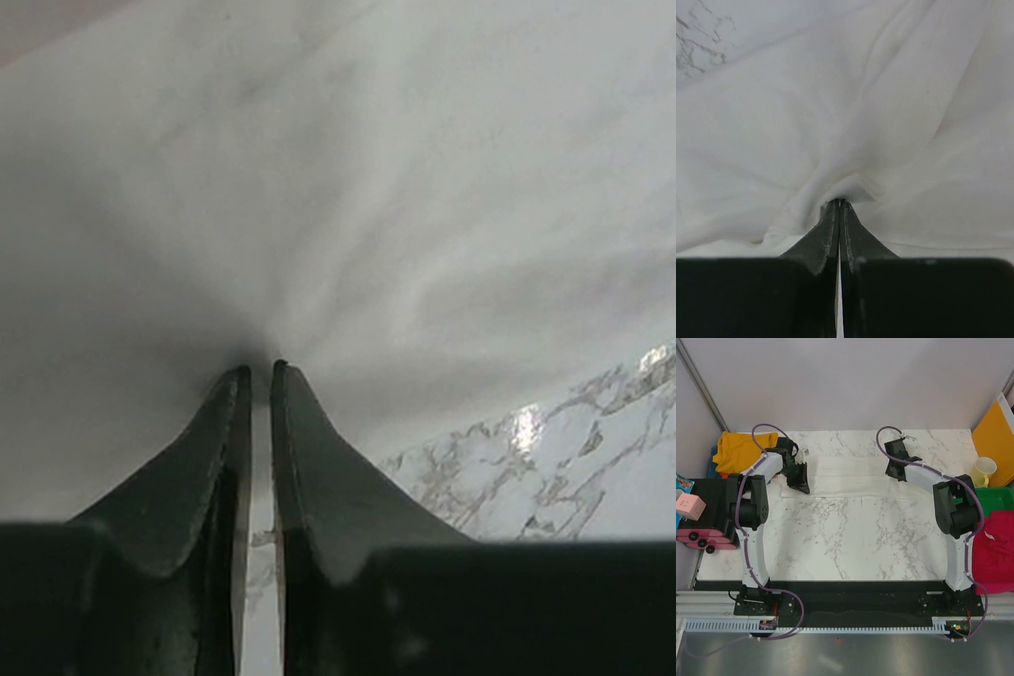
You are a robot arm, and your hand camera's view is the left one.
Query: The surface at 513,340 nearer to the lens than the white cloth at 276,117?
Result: no
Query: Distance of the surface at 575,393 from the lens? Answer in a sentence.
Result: The distance between the lens and the surface at 575,393 is 8.0 inches.
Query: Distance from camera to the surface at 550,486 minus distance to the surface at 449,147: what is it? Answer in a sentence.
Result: The depth gap between the surface at 449,147 and the farther surface at 550,486 is 3.3 inches.
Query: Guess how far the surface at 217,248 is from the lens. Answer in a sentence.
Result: Looking through the camera, the surface at 217,248 is about 5.1 inches away.
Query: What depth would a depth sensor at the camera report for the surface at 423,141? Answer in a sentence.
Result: From the lens, the surface at 423,141 is about 5.3 inches away.
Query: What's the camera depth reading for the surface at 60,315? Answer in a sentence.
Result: The photo places the surface at 60,315 at a depth of 4.9 inches.
